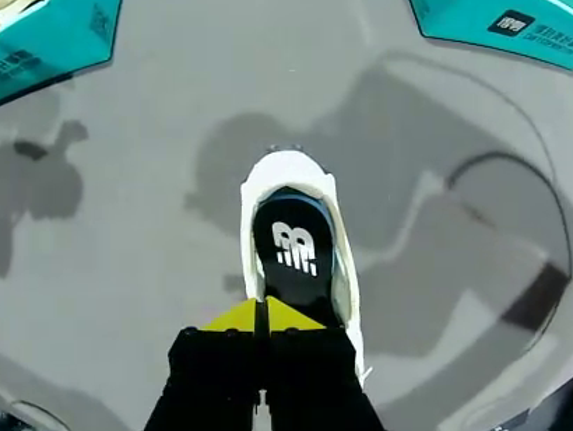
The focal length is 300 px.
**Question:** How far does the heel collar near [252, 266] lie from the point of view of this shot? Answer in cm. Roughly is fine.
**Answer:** 22 cm

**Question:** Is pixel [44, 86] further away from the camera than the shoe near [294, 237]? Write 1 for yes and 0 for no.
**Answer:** 1

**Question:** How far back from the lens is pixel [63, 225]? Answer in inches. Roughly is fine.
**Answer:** 12 in

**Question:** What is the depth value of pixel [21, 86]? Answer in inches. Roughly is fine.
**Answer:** 11 in

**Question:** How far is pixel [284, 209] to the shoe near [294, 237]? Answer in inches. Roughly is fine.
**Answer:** 1 in

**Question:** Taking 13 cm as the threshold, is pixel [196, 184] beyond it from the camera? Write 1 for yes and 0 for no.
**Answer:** 1

